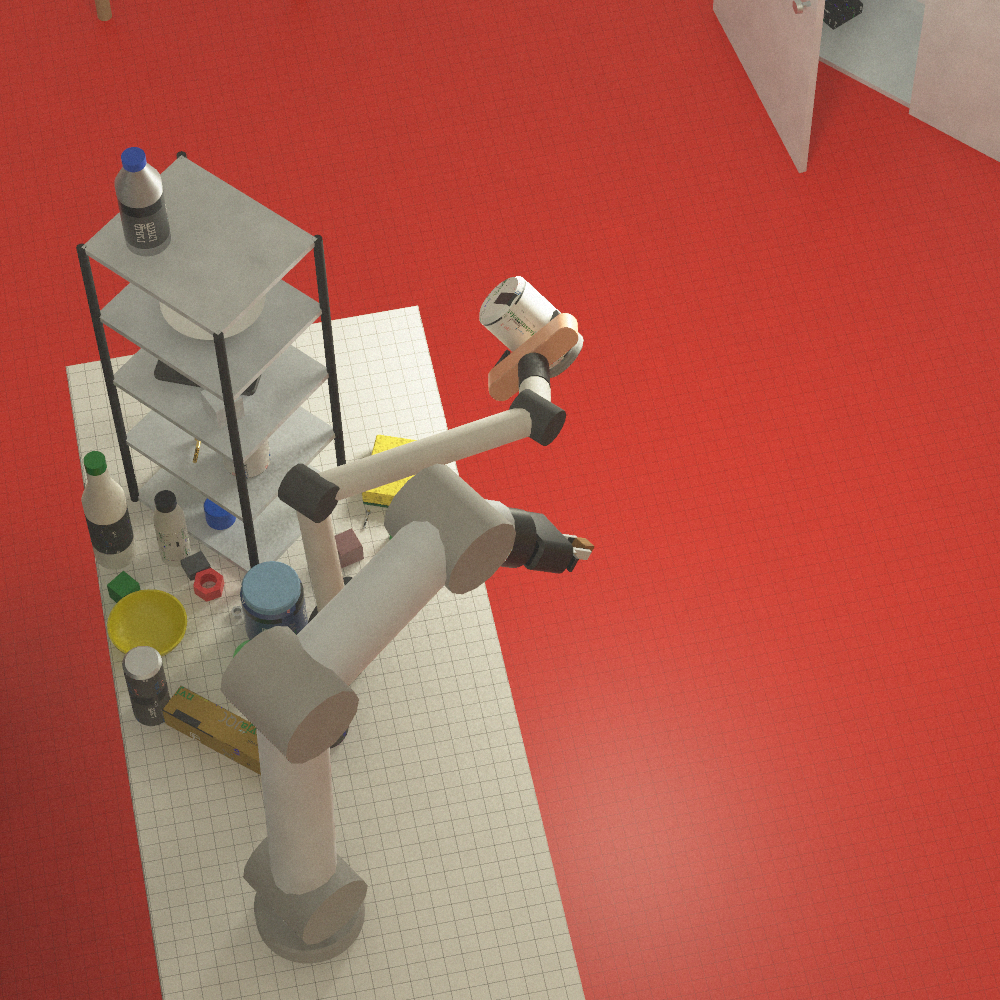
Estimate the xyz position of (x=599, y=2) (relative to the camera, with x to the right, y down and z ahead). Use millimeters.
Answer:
(193, -966, 5633)

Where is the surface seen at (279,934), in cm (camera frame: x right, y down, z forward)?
(-28.6, 56.3, 375.8)

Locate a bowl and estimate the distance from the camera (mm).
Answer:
(147, 621), 4062 mm

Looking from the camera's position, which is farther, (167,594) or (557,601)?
(557,601)

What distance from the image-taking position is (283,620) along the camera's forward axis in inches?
156.11

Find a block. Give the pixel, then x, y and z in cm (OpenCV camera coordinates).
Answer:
[348, 548], at (-21.4, 6.8, 408.8)

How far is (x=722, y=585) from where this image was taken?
16.028ft

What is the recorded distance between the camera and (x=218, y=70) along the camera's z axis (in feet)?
18.206

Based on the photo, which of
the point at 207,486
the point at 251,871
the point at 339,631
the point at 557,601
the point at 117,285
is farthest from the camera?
the point at 117,285

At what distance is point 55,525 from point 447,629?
115.9 centimetres

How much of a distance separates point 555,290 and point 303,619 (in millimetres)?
1395

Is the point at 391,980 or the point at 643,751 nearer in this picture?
the point at 391,980

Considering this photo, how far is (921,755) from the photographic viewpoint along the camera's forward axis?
4.699m

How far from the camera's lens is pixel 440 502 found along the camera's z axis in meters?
3.481

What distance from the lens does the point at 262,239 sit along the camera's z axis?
12.164 feet

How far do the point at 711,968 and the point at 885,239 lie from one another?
1.491 meters

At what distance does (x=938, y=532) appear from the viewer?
4938 millimetres

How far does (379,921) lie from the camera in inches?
149.78

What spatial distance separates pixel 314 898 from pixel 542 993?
0.329 meters
